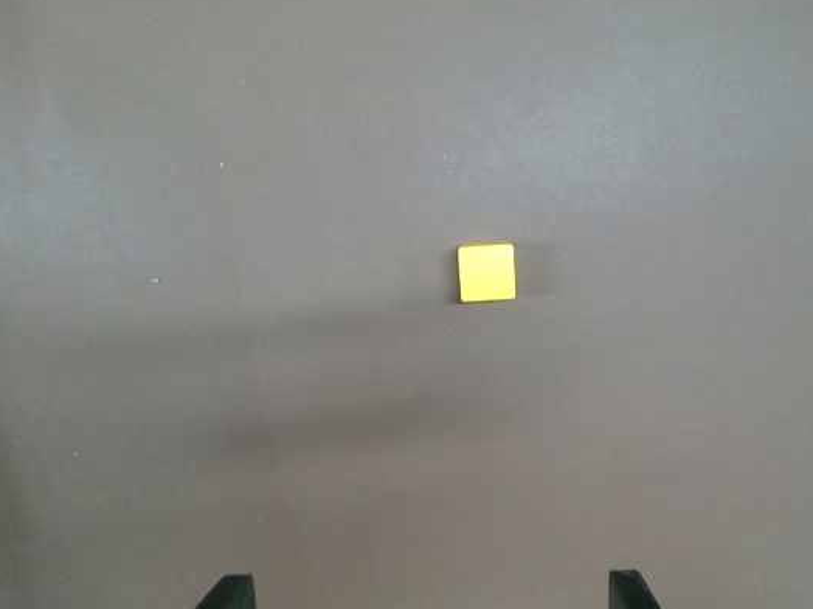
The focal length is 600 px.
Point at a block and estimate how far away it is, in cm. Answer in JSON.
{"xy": [487, 268], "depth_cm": 56.4}
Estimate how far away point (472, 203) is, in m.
0.573
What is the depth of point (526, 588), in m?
0.673
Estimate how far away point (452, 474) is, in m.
0.642
